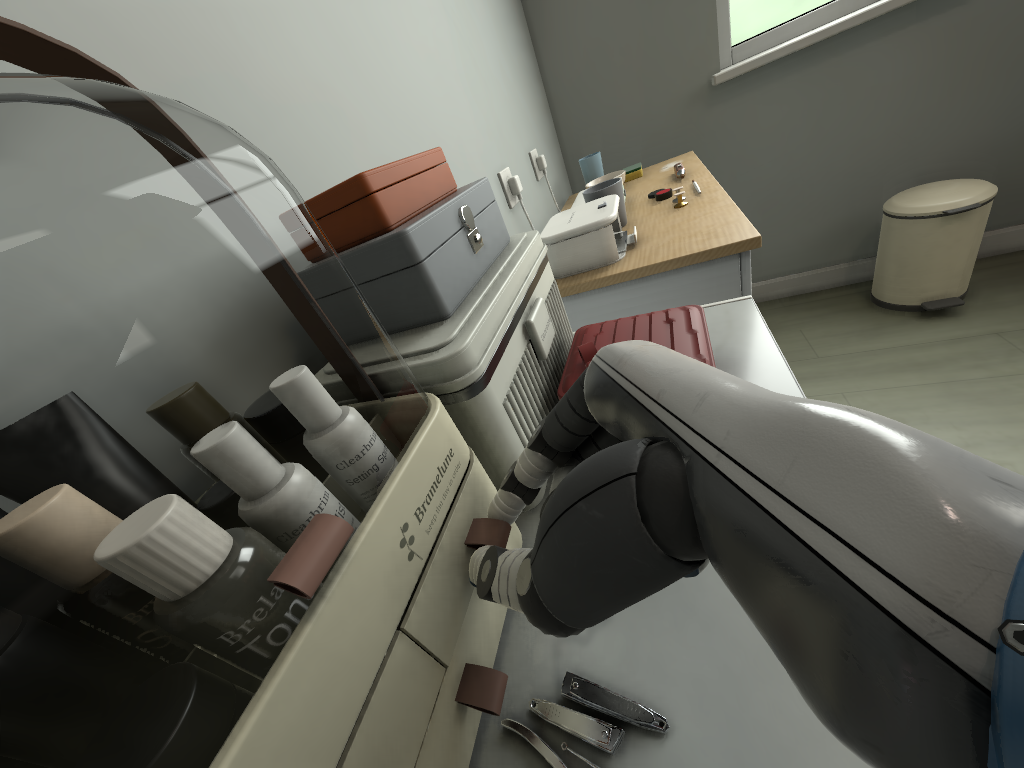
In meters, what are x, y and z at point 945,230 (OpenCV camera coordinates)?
(1.370, -0.485, 1.172)

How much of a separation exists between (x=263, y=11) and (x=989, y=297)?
2085mm

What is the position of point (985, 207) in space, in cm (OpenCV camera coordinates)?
(144.3, -53.8, 113.0)

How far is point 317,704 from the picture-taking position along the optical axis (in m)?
0.133

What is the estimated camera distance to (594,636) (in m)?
0.234

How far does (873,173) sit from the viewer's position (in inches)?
53.82

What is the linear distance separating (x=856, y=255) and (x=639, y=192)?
1130mm

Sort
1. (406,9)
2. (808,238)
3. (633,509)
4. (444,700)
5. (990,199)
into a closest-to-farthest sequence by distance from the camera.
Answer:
(633,509) → (444,700) → (406,9) → (990,199) → (808,238)

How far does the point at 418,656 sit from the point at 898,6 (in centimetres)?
193.4

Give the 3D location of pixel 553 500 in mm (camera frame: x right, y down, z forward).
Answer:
(13, 38, 119)

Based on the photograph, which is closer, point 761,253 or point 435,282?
point 435,282

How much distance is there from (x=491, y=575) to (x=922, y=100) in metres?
2.009

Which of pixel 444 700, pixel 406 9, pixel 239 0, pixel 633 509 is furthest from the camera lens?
pixel 406 9

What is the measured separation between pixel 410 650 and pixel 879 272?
193.4cm

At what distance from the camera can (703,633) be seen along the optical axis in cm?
21.4

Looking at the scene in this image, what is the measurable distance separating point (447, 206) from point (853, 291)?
194.9cm

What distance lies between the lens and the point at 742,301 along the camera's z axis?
0.464 m

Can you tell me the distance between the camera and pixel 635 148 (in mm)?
1501

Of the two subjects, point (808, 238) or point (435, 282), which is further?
point (808, 238)

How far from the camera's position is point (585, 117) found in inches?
58.27

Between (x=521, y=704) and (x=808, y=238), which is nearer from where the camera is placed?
(x=521, y=704)

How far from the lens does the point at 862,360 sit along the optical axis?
125.4 centimetres

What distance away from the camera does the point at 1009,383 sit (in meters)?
1.013
